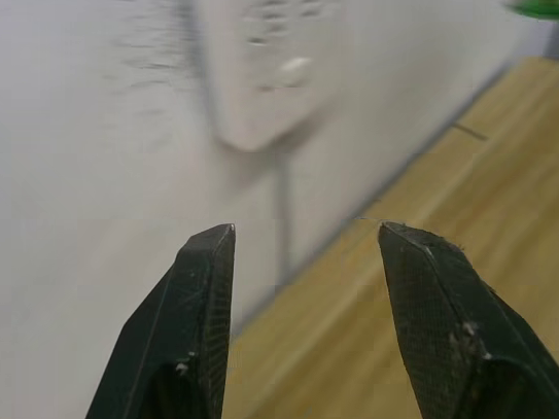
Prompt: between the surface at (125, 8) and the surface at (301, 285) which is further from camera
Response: the surface at (301, 285)

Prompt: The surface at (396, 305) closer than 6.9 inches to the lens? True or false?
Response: true

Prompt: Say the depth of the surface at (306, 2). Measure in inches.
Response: 8.8 inches

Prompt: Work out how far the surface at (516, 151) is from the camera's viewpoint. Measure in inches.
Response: 18.4 inches

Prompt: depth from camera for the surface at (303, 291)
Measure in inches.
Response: 15.1 inches

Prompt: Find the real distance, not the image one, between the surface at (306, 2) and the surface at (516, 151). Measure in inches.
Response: 14.1 inches

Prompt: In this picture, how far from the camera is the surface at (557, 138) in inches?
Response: 18.5 inches

